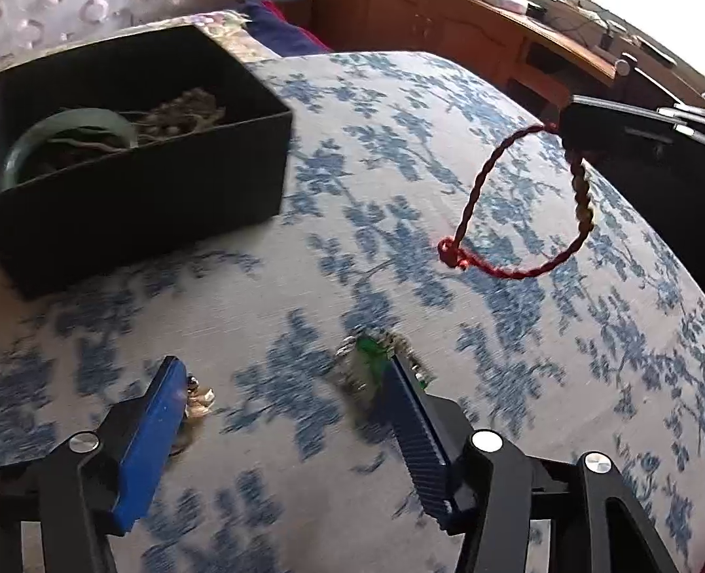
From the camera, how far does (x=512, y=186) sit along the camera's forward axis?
0.254 m

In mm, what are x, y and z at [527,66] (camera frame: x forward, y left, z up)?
(1047, -582, 666)

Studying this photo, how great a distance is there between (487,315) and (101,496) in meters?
0.166

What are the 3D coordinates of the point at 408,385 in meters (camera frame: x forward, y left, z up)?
(0.105, -0.015, -0.026)

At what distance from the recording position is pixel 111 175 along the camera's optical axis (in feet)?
0.369

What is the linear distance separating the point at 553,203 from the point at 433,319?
0.154 meters

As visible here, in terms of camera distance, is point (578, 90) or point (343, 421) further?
point (578, 90)

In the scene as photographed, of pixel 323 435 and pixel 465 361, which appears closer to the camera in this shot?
pixel 323 435

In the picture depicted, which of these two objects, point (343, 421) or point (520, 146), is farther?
point (520, 146)

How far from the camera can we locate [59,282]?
131 mm

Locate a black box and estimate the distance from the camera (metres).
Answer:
[130,183], 0.121 metres

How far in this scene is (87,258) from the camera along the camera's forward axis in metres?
0.132

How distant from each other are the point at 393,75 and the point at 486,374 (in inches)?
10.80

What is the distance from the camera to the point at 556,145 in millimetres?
321

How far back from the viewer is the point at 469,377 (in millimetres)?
159

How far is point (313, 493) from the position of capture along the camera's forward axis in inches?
4.69

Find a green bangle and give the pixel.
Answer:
[71,137]

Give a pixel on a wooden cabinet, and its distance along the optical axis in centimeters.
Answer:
[451, 13], 114.1 centimeters

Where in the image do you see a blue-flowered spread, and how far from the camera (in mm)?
(418, 131), 268 mm

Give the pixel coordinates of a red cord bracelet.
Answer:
[523, 209]

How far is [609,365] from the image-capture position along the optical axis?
181mm

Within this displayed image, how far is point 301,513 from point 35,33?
211.9cm
